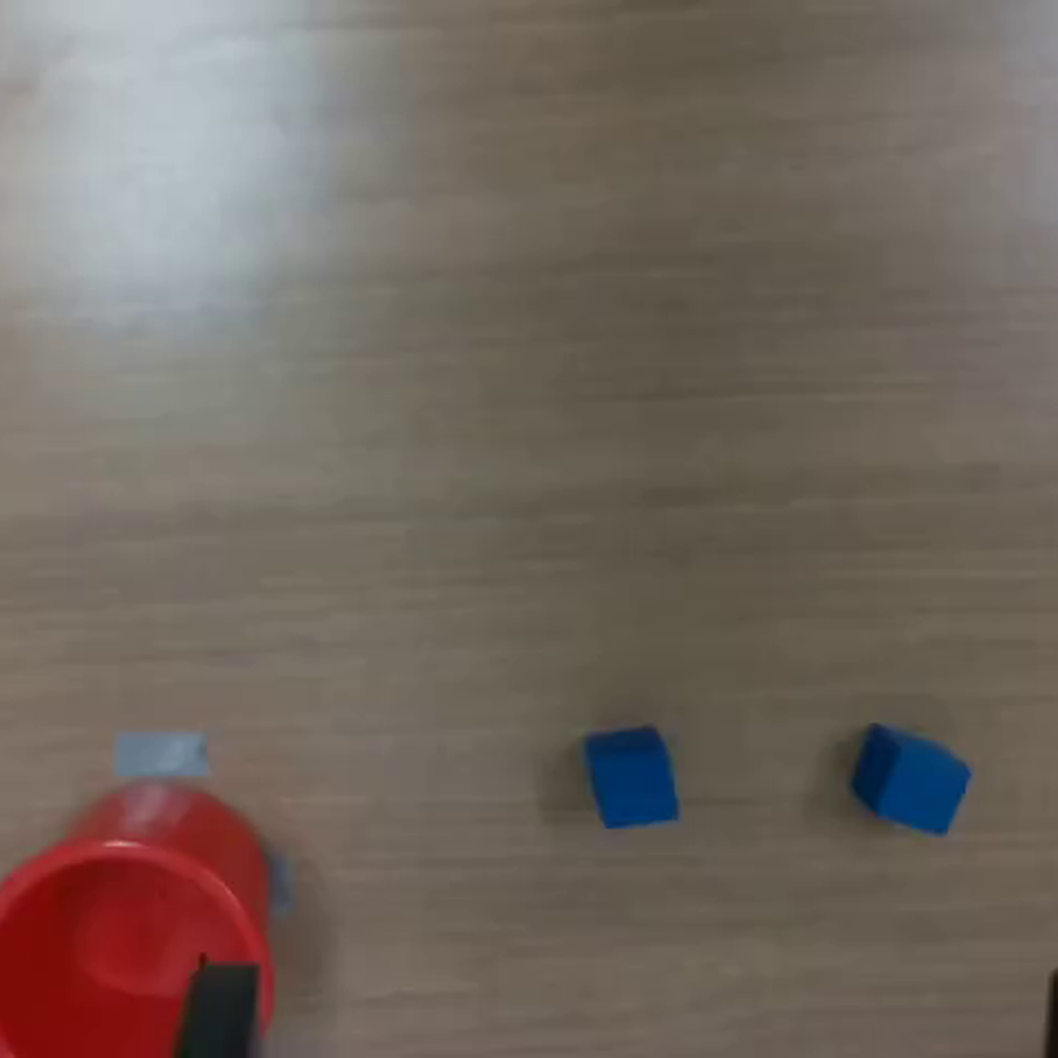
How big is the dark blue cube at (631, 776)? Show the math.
Real size: about 3.2 cm
Edges: (623, 731), (640, 822)
Size in pixels = sqrt((640 - 623)^2 + (822 - 731)^2) = 93 px
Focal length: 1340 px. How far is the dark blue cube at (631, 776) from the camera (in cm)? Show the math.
Depth = focal length * real size / size in pixels = 1340 * 3.2 / 93 = 46.1 cm
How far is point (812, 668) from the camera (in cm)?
46.9
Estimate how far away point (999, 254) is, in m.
0.45
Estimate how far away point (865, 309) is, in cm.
44.9
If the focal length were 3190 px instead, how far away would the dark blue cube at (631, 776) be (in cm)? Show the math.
Depth = focal length * real size / size in pixels = 3190 * 3.2 / 93 = 109.8 cm
